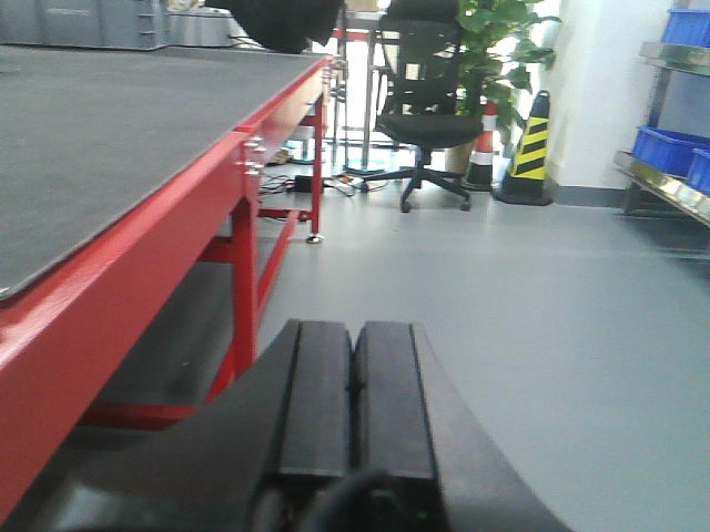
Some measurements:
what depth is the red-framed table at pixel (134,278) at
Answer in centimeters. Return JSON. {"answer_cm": 42.6}
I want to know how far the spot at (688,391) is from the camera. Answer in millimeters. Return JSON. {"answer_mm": 1592}
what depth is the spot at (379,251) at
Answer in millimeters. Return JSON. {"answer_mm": 2442}
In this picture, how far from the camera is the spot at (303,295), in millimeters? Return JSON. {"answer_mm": 2046}
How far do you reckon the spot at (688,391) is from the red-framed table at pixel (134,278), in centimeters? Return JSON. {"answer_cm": 169.9}
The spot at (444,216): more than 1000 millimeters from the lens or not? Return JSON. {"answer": true}
